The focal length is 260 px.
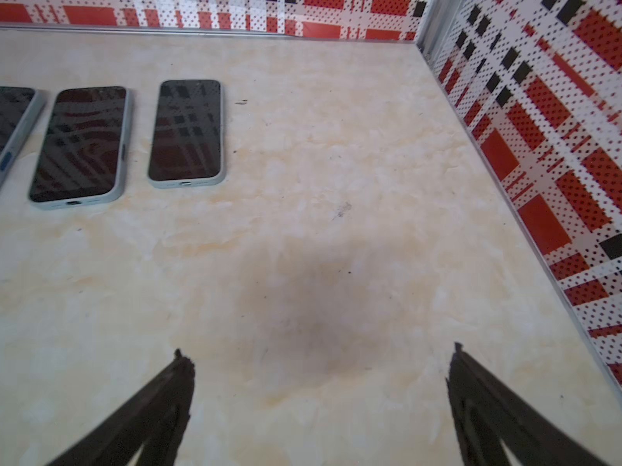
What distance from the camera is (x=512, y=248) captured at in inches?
10.76

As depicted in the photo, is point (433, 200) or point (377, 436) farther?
point (433, 200)

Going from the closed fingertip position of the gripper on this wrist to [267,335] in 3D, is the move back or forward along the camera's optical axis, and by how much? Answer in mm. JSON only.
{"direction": "forward", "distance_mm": 120}

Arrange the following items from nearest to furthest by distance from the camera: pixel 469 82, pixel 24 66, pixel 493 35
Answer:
pixel 24 66
pixel 493 35
pixel 469 82

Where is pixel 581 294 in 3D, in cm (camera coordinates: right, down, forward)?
(31.3, 6.7, 29.1)

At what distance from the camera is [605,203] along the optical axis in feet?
0.851

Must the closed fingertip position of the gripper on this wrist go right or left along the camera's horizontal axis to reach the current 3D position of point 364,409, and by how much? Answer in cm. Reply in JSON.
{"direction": "right", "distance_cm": 3.8}

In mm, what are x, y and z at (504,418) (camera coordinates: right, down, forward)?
(51, 45, 67)

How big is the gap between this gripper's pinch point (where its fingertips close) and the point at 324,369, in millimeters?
124

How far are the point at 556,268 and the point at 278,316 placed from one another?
1.137 feet

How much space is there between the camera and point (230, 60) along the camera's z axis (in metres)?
0.370

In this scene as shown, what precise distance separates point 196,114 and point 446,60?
44.0 cm

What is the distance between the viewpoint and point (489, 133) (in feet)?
1.273

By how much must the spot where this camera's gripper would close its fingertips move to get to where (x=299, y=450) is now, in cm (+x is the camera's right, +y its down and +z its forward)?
(-1.0, 9.3, 8.9)

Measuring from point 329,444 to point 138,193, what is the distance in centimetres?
26.4

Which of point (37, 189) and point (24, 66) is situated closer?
point (37, 189)

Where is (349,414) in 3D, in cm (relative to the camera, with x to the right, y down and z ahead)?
(2.9, 12.6, 19.5)

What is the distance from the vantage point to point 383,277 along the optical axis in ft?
0.804

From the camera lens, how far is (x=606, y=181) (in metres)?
0.257

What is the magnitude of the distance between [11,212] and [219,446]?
26.1cm

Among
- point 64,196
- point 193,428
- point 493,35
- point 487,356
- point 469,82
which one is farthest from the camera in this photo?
point 469,82

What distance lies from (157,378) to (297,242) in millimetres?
178

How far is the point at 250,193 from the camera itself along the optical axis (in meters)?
0.273

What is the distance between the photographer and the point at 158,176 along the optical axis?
261mm

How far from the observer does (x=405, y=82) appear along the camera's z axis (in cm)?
38.8

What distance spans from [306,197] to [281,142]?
7.9 cm

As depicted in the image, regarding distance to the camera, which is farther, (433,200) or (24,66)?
(24,66)
